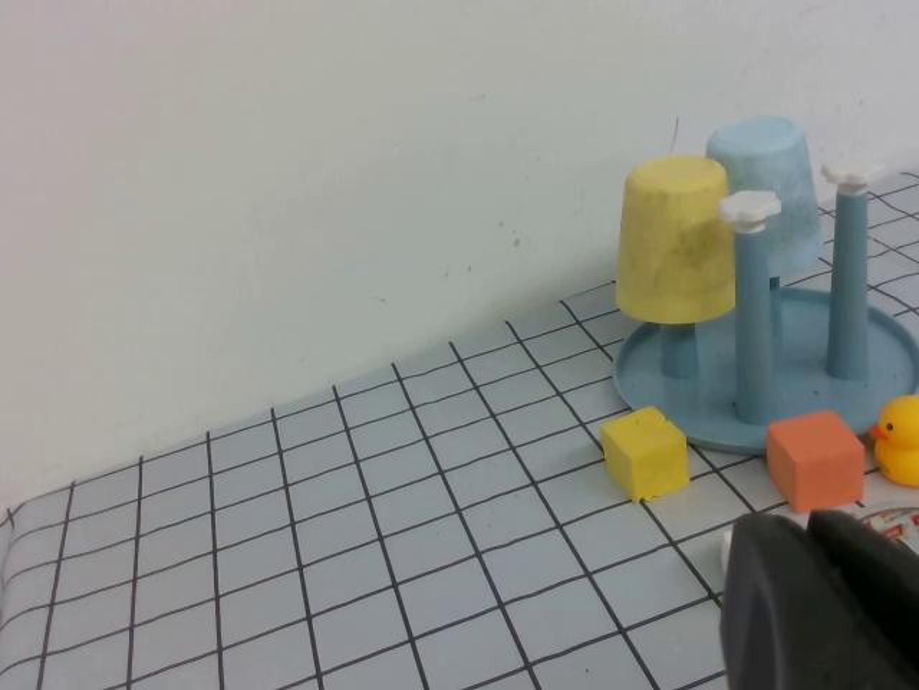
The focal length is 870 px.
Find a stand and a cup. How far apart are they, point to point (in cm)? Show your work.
Stand: pixel (878, 350), depth ≈ 55.9 cm
Cup: pixel (768, 166), depth ≈ 51.5 cm
Difference in the image plane ≈ 13.7 cm
Depth difference = 55.9 - 51.5 = 4.4 cm
Distance = √(difference in the image plane² + depth difference²) = √(13.7² + 4.4²) = 14.4 cm
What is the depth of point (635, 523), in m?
0.473
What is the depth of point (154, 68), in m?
0.519
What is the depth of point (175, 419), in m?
0.621
